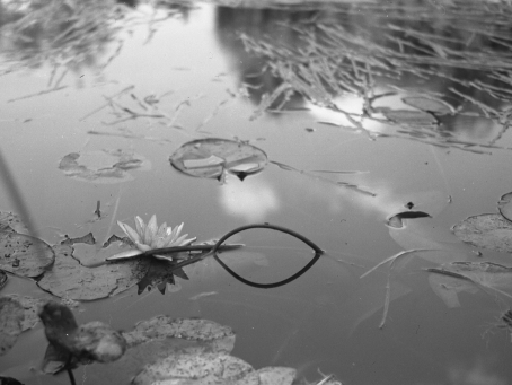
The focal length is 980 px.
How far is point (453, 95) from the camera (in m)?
2.022
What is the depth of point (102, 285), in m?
1.408
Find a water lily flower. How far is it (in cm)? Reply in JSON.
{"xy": [152, 237], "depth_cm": 147.6}
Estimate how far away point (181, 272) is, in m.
1.458
